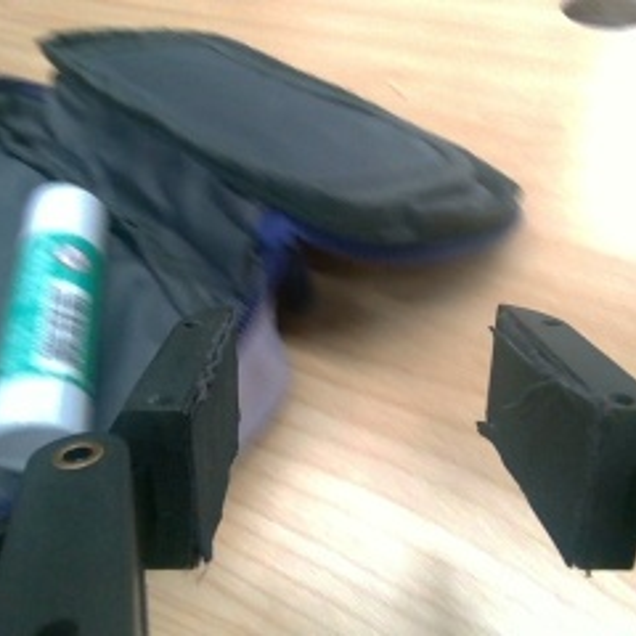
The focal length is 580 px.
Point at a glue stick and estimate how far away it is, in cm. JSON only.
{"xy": [35, 409], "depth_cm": 14.3}
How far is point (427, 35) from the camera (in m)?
0.323
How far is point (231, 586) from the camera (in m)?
0.141
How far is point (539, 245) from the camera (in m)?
0.210
